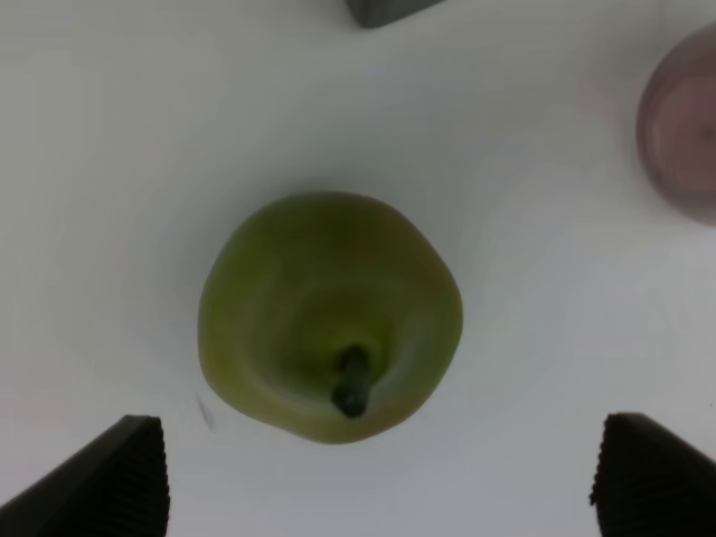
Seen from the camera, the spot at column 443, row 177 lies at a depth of 225 millimetres.
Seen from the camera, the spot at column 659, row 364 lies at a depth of 234 millimetres.
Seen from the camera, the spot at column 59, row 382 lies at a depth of 224 millimetres.
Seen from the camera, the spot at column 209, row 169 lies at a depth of 220 millimetres.
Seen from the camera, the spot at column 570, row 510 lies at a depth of 237 millimetres.
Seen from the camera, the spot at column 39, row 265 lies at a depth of 220 millimetres.
